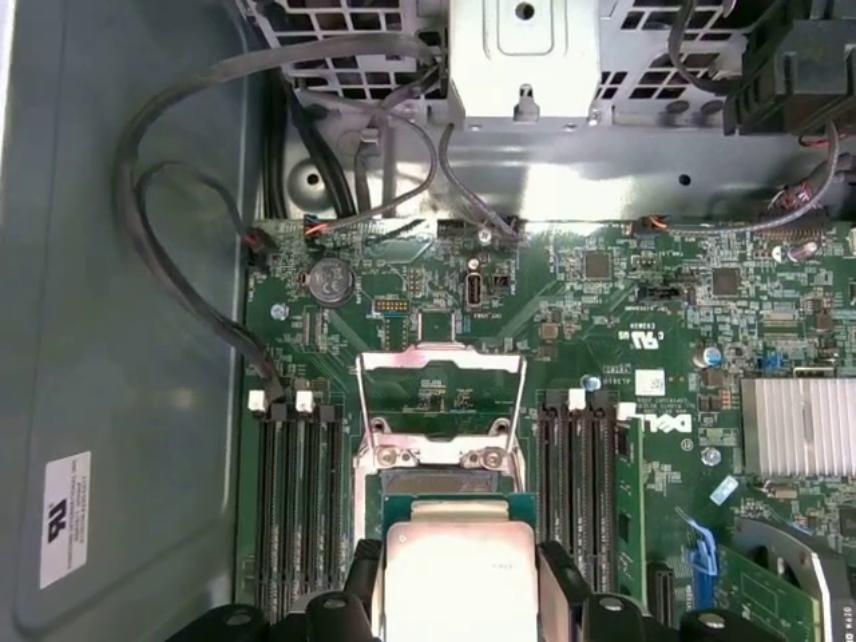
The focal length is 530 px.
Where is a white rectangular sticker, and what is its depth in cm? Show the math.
Location: (63, 508)
Opposite edges: (63, 576), (67, 457)
Size in pixels = sqrt((67 - 63)^2 + (576 - 457)^2) = 119 px
Physical size ≈ 3.0 cm
Depth = focal length * physical size / size in pixels = 530 * 3.0 / 119 = 13.4 cm
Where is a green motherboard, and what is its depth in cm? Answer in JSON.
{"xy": [646, 324], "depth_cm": 24.0}
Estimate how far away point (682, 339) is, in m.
0.239
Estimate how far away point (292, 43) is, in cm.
21.5
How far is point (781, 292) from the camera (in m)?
0.240
